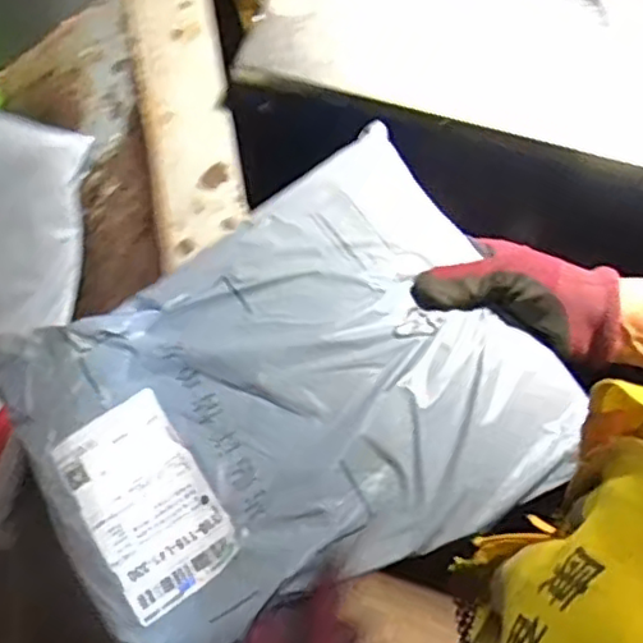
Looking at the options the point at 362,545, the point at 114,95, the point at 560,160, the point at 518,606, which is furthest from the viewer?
the point at 114,95

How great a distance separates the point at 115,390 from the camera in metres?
0.49

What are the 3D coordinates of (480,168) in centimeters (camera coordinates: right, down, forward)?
(12.5, -12.1, 59.8)

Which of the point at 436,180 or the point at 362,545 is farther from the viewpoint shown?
the point at 436,180

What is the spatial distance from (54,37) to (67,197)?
0.839 feet

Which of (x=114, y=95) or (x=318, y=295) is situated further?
(x=114, y=95)

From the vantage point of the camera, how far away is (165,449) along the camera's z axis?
474 millimetres

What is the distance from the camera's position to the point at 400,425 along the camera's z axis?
1.471 ft

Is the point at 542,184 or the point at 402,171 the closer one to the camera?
the point at 402,171

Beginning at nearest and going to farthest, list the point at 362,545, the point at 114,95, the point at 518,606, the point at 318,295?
the point at 518,606 < the point at 362,545 < the point at 318,295 < the point at 114,95

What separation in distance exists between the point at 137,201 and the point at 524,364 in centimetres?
34.4

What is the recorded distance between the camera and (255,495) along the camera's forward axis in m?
0.45

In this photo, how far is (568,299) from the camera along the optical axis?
45.6 cm

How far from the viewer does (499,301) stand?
0.47 meters

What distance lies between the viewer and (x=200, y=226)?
23.93 inches

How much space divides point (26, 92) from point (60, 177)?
208mm

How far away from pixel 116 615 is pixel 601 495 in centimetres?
28.5

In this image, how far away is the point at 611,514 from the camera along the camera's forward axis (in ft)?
1.07

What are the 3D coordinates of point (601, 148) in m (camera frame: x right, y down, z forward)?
(0.350, -0.215, 0.944)

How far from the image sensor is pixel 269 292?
0.49 metres

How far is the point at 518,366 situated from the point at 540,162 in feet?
0.64

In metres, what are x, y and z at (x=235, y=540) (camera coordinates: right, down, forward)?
(-0.050, 0.128, 0.437)

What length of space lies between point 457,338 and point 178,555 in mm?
213
